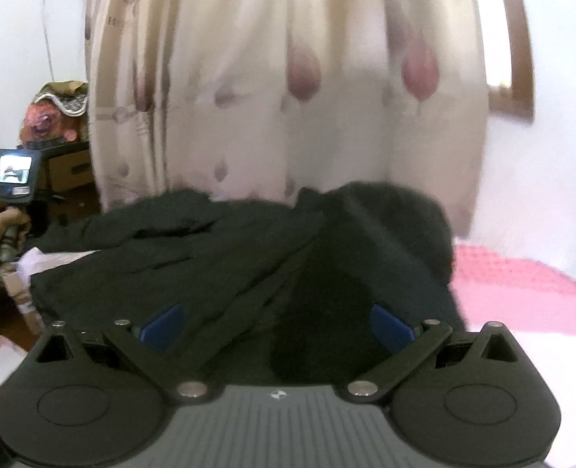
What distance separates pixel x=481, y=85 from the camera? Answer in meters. 0.478 m.
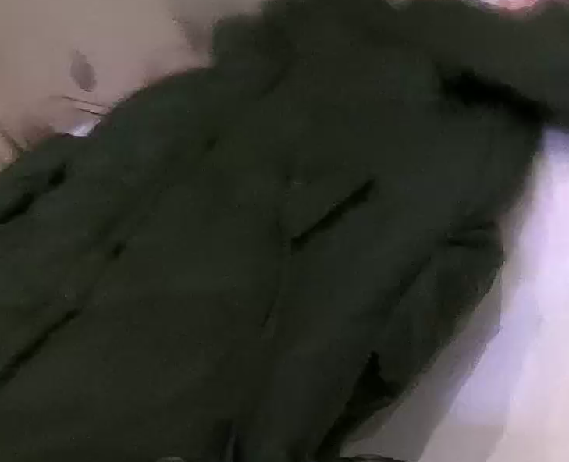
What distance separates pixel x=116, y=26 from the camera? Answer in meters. 0.847 m.
